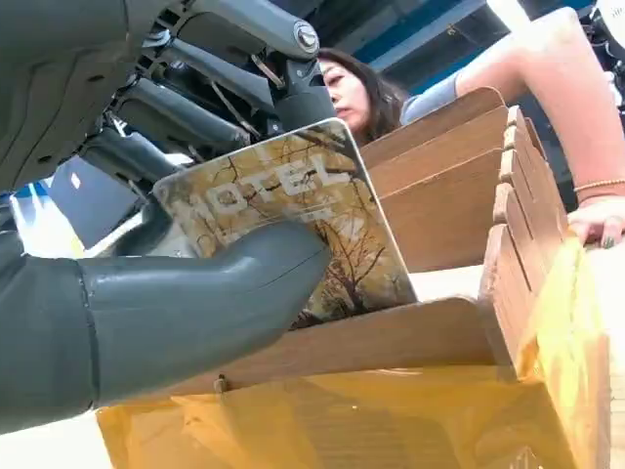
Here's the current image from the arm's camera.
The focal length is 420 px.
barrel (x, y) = No barrel in view.
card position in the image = (296, 205)
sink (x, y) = Sink not visible.
